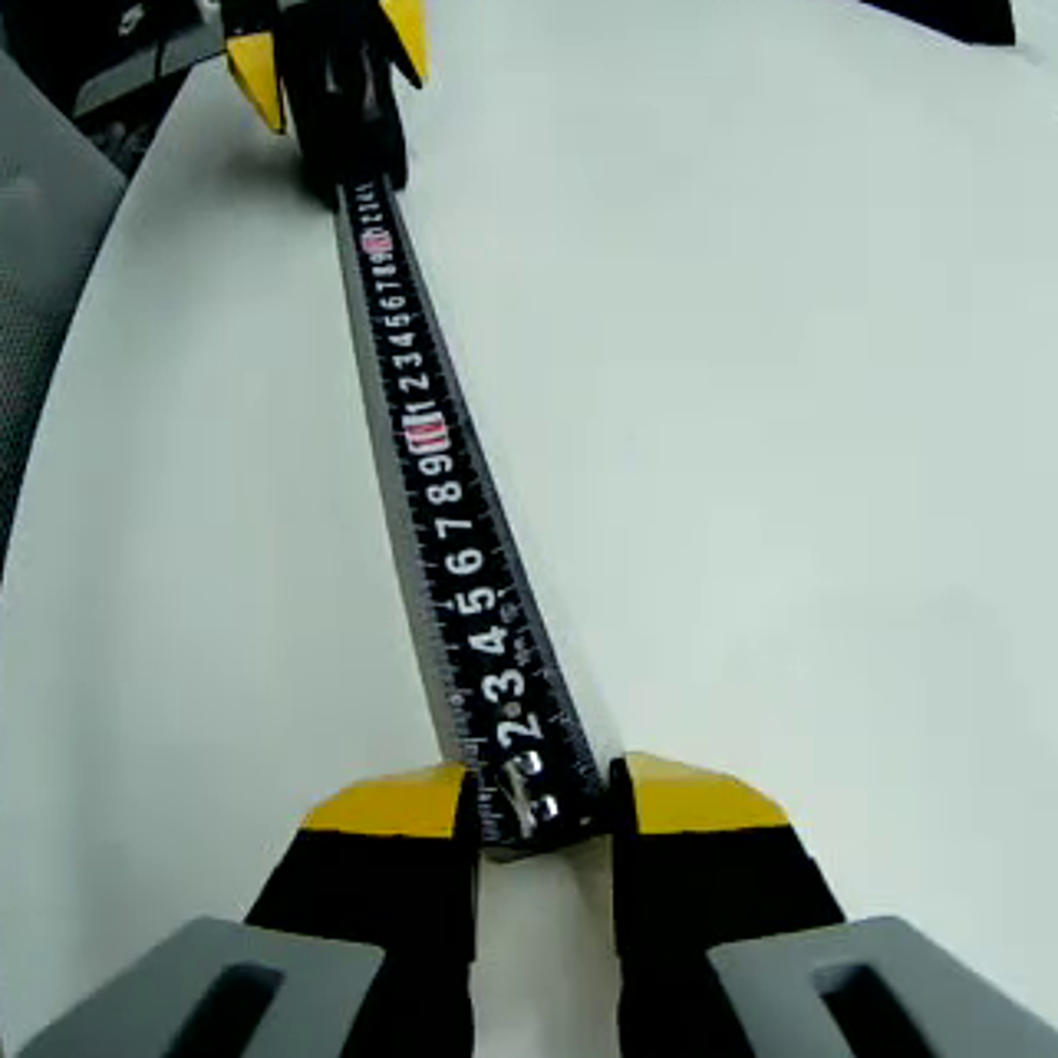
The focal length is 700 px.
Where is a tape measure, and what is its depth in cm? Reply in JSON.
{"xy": [486, 650], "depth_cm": 13.8}
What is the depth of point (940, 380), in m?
0.18
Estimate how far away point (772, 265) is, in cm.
22.4
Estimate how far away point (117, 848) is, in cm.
12.0
